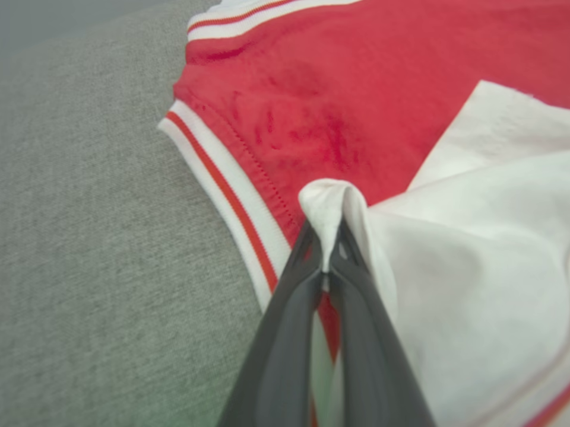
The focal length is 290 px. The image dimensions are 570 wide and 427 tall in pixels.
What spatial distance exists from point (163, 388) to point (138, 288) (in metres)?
0.032

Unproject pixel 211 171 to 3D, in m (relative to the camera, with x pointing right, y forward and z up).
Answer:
(-0.027, 0.109, 0.016)

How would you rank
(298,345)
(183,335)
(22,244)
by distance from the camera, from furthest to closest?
(22,244) → (183,335) → (298,345)

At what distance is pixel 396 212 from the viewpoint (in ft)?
0.298

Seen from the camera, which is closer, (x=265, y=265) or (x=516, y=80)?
(x=265, y=265)

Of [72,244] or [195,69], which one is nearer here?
[72,244]

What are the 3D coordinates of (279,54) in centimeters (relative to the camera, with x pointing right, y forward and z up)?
(-0.2, 13.1, 7.4)

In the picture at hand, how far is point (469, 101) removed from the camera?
0.109 m

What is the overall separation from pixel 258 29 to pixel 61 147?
0.105 m

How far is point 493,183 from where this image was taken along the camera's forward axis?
90 mm

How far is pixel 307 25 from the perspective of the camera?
136mm

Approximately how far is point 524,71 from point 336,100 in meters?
0.090

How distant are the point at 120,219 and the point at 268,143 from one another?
0.201 ft

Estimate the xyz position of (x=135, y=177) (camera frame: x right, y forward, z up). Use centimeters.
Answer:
(-5.9, 12.0, 1.5)

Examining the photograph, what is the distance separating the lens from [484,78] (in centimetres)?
11.7

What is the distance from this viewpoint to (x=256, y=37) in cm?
13.7

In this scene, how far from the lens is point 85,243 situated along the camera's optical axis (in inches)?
4.32

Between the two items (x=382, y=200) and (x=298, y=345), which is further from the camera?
(x=382, y=200)

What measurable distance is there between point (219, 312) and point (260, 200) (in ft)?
0.126

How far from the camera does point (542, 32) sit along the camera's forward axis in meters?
0.127

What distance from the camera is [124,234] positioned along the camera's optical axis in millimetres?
109

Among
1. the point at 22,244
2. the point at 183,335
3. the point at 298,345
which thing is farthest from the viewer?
the point at 22,244

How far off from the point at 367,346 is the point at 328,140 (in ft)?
0.246
